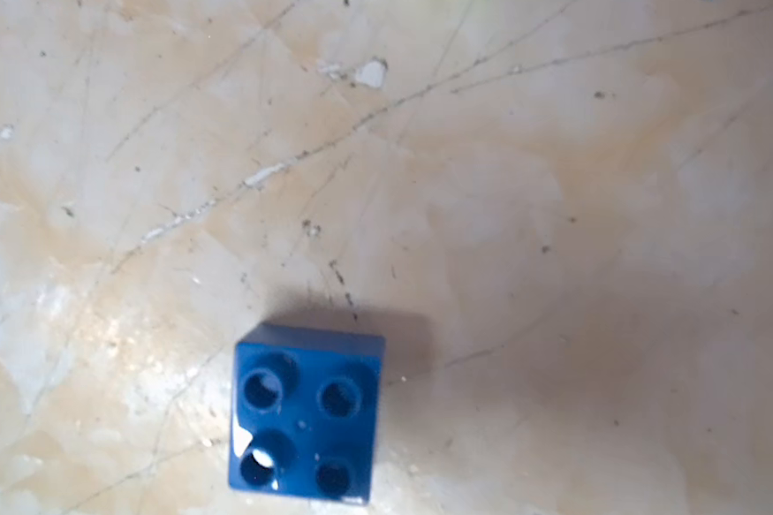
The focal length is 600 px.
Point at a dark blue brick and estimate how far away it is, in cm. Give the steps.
Position in the image: (309, 377)
Endpoints: (233, 405), (376, 421)
Apparent size = √((376 − 233)² + (421 − 405)²) = 144 px
Physical size ≈ 3.1 cm
Distance = focal length × physical size ÷ apparent size = 600 × 3.1 ÷ 144 = 12.9 cm
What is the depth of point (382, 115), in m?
0.14
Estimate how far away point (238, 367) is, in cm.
12.8
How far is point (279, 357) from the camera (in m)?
0.13
